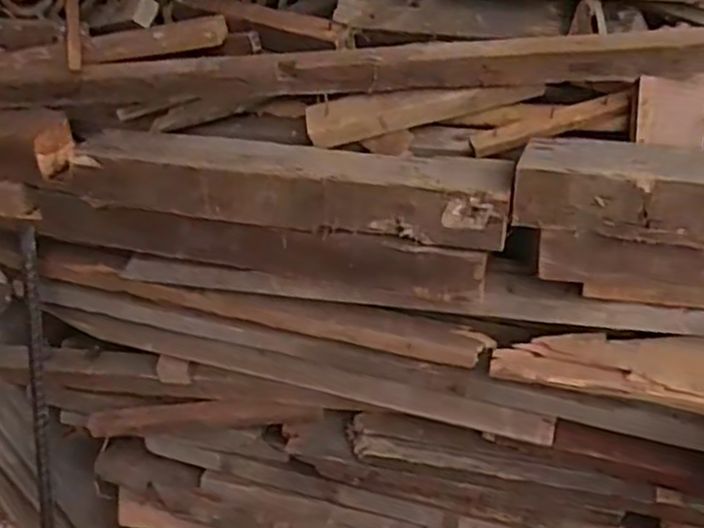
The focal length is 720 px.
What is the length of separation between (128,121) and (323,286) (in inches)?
17.13

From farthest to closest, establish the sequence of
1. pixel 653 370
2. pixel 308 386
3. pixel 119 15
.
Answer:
pixel 119 15 > pixel 308 386 > pixel 653 370

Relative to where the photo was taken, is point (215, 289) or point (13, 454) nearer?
point (215, 289)

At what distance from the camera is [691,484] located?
1.14 metres

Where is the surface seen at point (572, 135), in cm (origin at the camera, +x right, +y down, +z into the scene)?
(30.9, -18.0, 100.7)

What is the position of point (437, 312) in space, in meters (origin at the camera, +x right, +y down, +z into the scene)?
(0.124, 0.070, 1.048)

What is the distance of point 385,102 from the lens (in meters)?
1.06

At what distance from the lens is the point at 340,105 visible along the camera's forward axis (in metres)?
1.09

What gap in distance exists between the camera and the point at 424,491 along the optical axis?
128.1 centimetres

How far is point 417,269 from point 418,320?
12.5 cm

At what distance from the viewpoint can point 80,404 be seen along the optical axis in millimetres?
1391

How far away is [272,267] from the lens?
1.08 meters

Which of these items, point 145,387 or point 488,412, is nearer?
point 488,412

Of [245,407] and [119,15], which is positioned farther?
[119,15]

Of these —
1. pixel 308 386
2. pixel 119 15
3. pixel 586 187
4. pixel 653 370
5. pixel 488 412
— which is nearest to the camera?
pixel 586 187

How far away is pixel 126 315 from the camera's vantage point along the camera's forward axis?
1.28 metres

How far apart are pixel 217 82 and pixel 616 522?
0.99 metres

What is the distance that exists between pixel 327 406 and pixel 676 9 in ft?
2.83

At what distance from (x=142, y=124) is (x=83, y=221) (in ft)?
0.62

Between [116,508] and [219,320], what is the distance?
59.7 centimetres

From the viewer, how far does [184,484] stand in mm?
1442

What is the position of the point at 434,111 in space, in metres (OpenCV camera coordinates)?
(0.123, -0.228, 1.069)

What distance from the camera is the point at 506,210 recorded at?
91.1 centimetres
